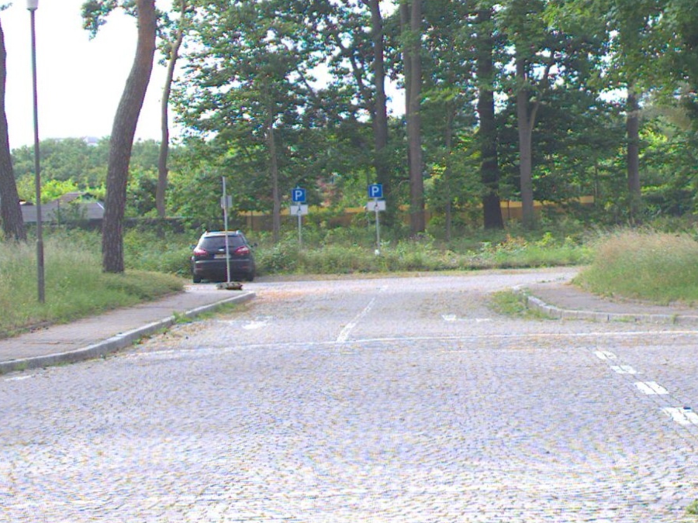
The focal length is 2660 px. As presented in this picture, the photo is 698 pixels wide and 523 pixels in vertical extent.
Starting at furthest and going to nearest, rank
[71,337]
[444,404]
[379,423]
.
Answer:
[71,337]
[444,404]
[379,423]

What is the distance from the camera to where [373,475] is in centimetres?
1561

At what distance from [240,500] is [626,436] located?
4.14 meters

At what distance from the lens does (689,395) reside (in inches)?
845

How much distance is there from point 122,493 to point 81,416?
19.8 feet

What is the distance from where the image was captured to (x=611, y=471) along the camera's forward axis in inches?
606

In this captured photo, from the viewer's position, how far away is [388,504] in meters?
13.9

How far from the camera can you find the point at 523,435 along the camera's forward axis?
715 inches

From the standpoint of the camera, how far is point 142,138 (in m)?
60.3

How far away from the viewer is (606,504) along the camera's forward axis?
45.2 feet

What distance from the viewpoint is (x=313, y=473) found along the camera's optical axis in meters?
15.8

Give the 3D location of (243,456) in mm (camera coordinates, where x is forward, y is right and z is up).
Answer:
(17035, -673, -1238)

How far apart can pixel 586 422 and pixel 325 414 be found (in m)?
2.35

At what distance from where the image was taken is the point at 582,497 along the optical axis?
1416 centimetres

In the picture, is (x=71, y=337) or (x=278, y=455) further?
(x=71, y=337)

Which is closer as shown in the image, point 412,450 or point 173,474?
point 173,474

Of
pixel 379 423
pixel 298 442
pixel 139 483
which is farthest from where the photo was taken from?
pixel 379 423

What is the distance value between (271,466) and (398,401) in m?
5.59

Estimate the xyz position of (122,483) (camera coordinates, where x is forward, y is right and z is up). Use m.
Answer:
(15.59, -1.32, -1.29)

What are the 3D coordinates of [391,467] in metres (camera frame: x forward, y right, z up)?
(16.00, 0.26, -1.23)

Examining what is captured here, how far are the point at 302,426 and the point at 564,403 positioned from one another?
7.72 feet

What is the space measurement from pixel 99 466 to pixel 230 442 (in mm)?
1666
